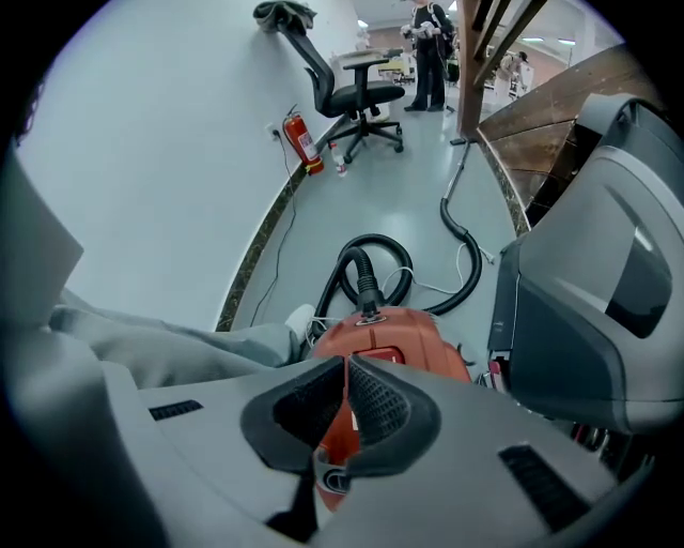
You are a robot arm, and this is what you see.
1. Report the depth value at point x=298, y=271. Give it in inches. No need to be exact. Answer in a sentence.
The camera sees point x=298, y=271 at a depth of 31 in.
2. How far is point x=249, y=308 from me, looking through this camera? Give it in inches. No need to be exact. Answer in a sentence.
From where the picture was taken, point x=249, y=308 is about 31 in away.
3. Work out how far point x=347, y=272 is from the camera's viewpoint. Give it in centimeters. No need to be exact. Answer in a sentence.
Along the camera's viewing axis, point x=347, y=272 is 71 cm out.
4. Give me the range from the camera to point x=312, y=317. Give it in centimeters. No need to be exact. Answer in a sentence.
From the lens, point x=312, y=317 is about 62 cm away.
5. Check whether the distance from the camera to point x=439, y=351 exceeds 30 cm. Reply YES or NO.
NO.
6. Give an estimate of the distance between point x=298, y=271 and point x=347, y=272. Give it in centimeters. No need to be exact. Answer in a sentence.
The actual distance between point x=298, y=271 and point x=347, y=272 is close to 26 cm.
